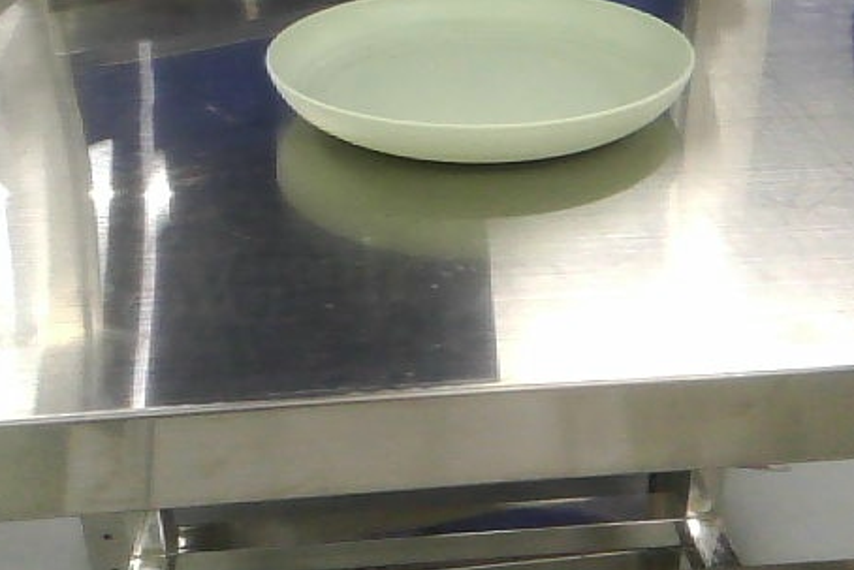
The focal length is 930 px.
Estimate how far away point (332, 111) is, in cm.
41.5
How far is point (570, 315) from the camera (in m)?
0.319
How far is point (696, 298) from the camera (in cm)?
33.0
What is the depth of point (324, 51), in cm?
54.0
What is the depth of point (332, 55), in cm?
54.2
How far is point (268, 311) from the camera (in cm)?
32.6
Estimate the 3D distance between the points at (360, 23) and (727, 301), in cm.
31.5
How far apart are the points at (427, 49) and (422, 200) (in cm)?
17.4
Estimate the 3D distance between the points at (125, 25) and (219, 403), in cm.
58.7
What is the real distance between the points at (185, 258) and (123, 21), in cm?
49.4
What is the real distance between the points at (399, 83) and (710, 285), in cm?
23.0
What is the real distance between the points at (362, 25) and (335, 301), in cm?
27.4
